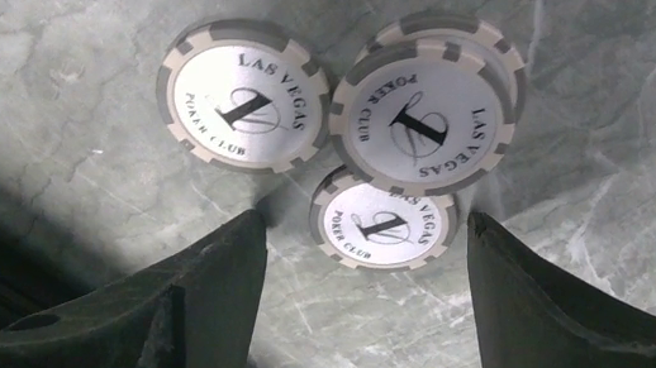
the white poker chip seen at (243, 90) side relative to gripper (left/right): left
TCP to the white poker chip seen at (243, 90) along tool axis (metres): 0.007
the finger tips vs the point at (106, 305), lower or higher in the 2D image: higher
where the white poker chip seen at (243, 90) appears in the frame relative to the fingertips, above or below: above
